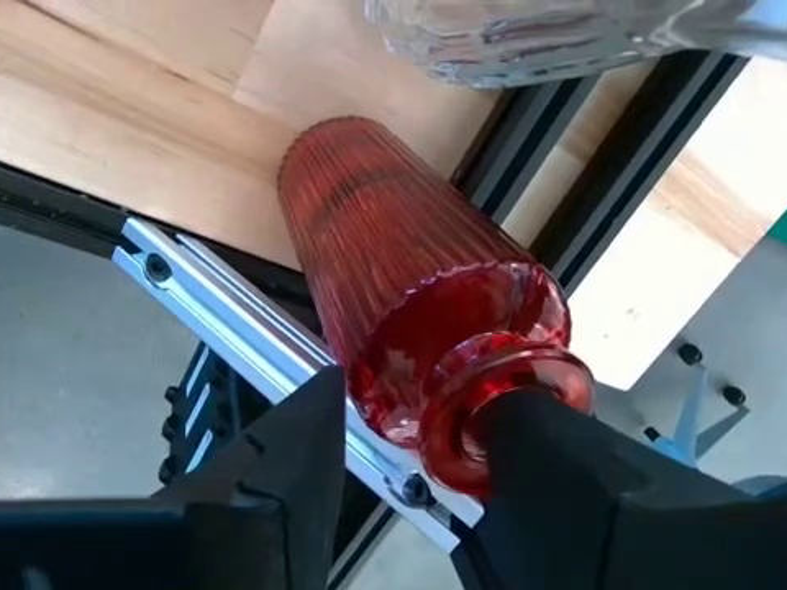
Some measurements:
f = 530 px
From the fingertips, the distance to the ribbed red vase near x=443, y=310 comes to 1.8 centimeters.
